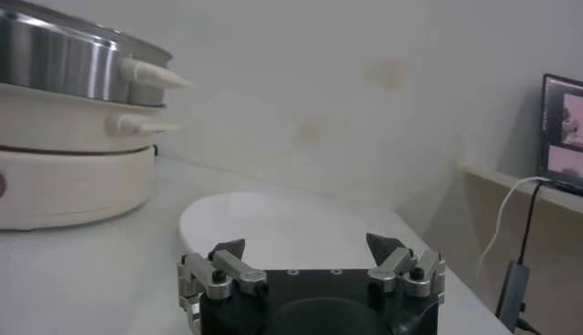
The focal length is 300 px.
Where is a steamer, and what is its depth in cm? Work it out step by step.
Position in the image: (74, 137)
Opposite edges: (94, 24), (94, 220)
Apparent span = 220 - 24 = 196 px
Actual span ≈ 21.7 cm
Depth = focal length × actual span / apparent span = 300 × 21.7 / 196 = 33.2 cm
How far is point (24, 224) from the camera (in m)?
0.31
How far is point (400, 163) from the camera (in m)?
0.73
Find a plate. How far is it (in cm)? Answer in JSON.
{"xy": [274, 218], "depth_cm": 50.2}
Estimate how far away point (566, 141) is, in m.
0.64
